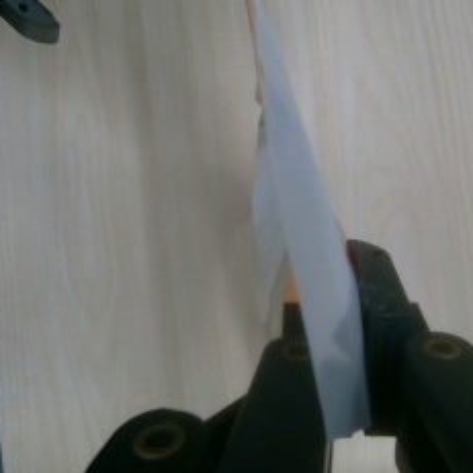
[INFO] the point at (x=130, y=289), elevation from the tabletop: 0.000 meters
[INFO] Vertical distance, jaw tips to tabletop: 0.172 meters
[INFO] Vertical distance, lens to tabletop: 0.283 meters
